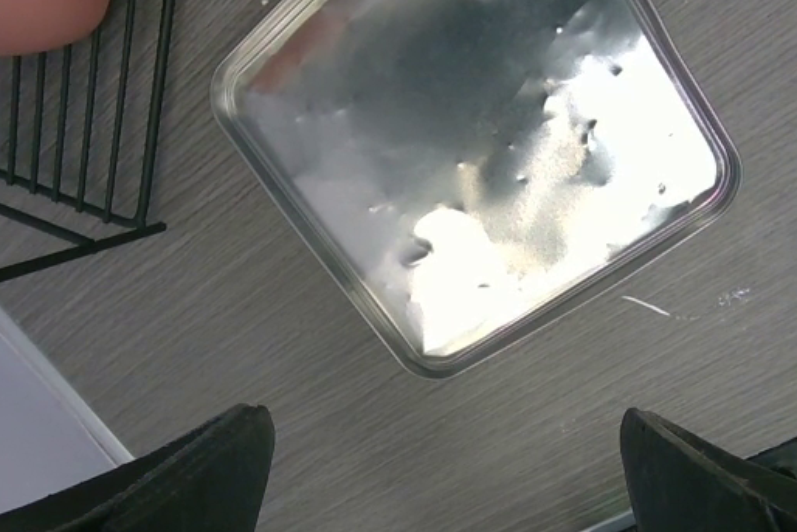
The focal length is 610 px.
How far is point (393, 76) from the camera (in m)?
0.276
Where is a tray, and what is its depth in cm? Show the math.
Location: (486, 143)
Edge pixels: (295, 225), (654, 14)
Span in pixels = sqrt((654 - 295)^2 + (225 - 14)^2) = 416 px
Actual span ≈ 18.9 cm
Distance = focal length * actual span / span in pixels = 610 * 18.9 / 416 = 27.7 cm
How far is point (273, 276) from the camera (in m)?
0.324
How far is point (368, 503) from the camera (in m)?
0.369
